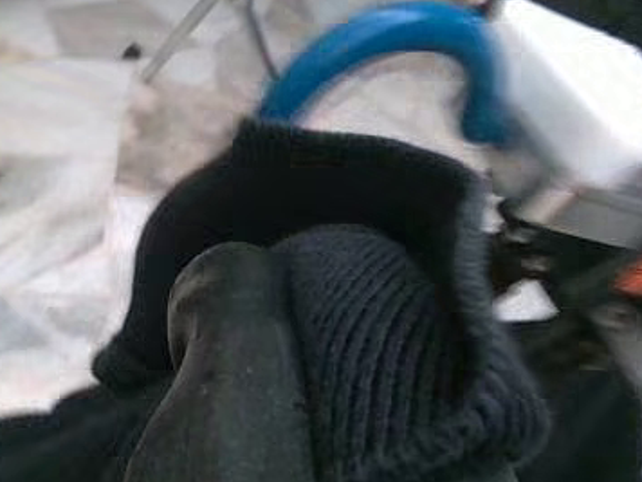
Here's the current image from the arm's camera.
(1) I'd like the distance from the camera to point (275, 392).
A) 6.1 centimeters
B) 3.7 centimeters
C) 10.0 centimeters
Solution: A)
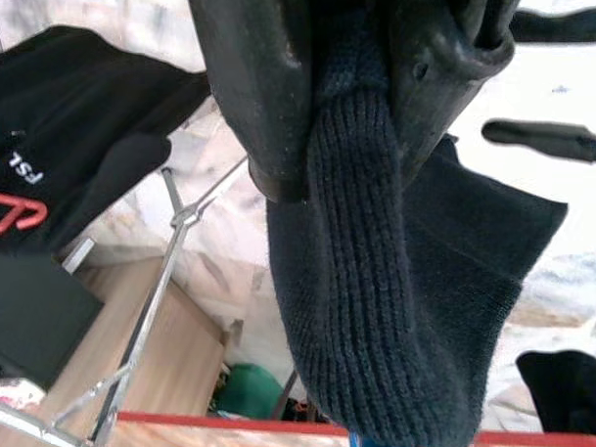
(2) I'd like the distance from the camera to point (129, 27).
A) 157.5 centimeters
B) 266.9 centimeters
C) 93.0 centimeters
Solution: C)
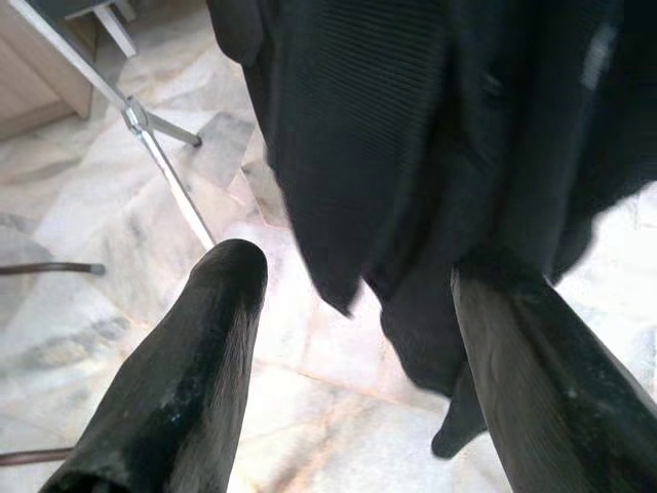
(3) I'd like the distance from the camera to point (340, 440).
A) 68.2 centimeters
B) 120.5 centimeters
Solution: A)
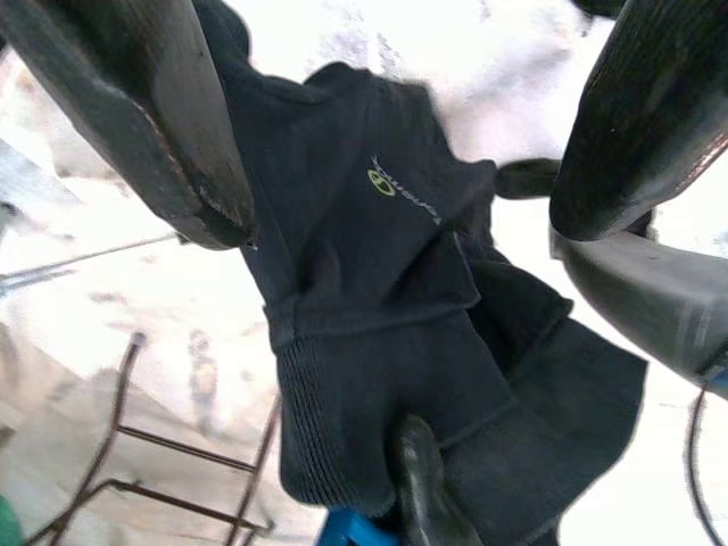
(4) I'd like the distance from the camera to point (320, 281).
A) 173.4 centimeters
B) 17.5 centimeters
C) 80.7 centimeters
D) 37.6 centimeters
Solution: B)
